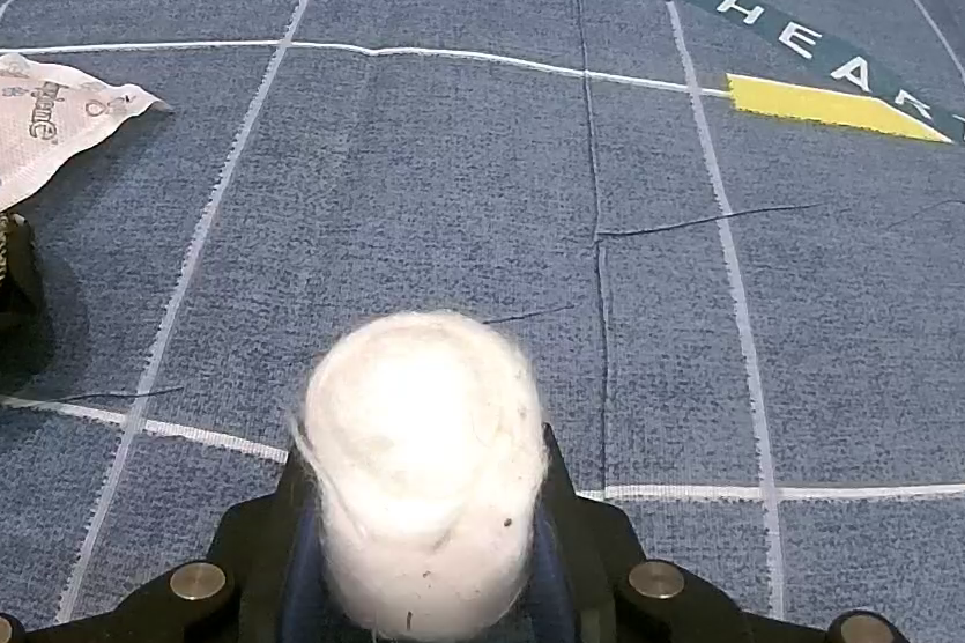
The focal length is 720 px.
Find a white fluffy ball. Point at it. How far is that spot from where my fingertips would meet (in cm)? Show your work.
Where the fingertips would meet: at (425, 463), depth ~ 12.9 cm
White fluffy ball: at (421, 478), depth ~ 9.5 cm
Forward = object depth - fingertip depth = 9.5 - 12.9 = -3.4 cm
Right of the fingertips ~ -0.1 cm
Down from the fingertips ~ -0.8 cm
Straight-line distance = sqrt(forward**2 + right**2 + down**2) = sqrt((-3.4)**2 + (-0.1)**2 + (-0.8)**2) = 3.5 cm
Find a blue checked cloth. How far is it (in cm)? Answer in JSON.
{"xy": [889, 316], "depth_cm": 13.9}
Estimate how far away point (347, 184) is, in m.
0.166
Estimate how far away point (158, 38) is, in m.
0.211
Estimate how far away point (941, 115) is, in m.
0.189
